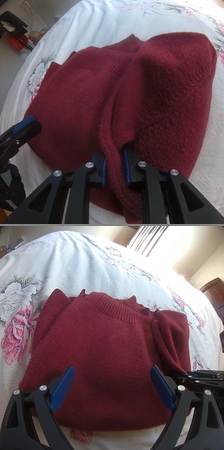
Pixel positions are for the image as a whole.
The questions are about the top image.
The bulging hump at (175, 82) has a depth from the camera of 3.5 inches.
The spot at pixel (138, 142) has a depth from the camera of 3.9 inches.
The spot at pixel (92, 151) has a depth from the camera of 5.2 inches.
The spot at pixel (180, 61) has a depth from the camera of 3.6 inches.
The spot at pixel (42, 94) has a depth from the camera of 8.3 inches.
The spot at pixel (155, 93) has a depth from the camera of 4.0 inches.
